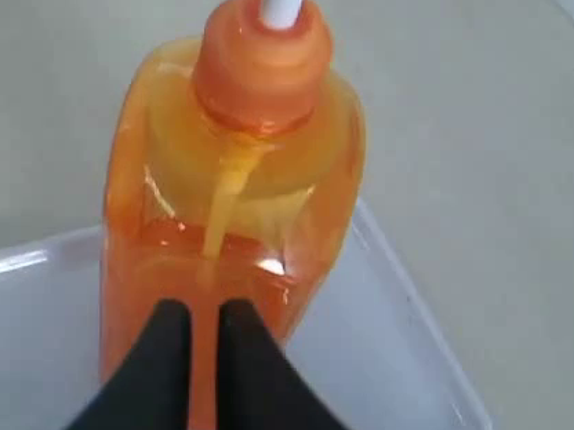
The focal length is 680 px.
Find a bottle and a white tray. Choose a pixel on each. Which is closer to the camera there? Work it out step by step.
Bottle: at (239, 149), depth ≈ 19.3 cm
White tray: at (18, 310), depth ≈ 37.5 cm
Depths: 19.3 < 37.5
Closer: bottle
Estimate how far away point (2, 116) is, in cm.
46.1
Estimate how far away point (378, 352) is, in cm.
39.5
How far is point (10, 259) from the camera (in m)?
0.392
